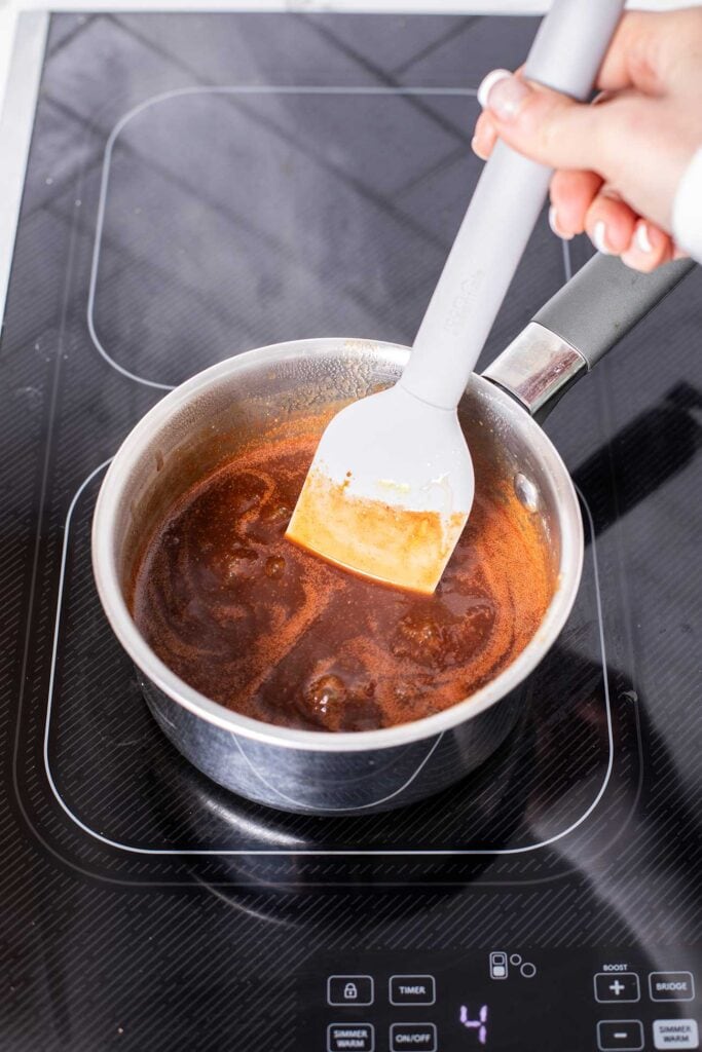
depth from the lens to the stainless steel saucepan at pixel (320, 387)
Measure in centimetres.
64.2 cm
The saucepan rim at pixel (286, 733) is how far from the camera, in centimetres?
52.3 cm
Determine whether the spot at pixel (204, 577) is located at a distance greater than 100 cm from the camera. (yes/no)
No
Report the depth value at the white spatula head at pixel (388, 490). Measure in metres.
0.618 m
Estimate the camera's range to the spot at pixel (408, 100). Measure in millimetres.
762 mm
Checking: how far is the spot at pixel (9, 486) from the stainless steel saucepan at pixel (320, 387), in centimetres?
12.3 cm
